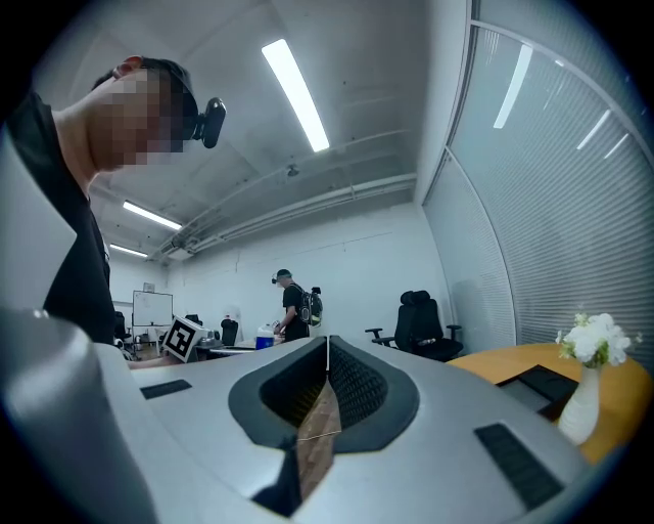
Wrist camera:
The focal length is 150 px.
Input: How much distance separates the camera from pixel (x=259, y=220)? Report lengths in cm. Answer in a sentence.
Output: The estimated depth of pixel (x=259, y=220) from the camera is 254.9 centimeters.
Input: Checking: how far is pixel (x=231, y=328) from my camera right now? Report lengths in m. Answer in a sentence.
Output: Relative to the camera, pixel (x=231, y=328) sits at a depth of 2.250 meters.
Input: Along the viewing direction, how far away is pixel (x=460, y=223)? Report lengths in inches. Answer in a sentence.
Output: From the viewpoint of this photo, pixel (x=460, y=223) is 48.8 inches away.
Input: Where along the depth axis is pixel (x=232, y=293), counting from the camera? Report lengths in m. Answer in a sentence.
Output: Looking through the camera, pixel (x=232, y=293) is about 3.031 meters away.
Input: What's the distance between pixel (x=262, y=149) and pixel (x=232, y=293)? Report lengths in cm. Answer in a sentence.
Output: The segment joining pixel (x=262, y=149) and pixel (x=232, y=293) has a length of 289.7 centimeters.
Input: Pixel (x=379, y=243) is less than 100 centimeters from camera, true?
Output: Nope
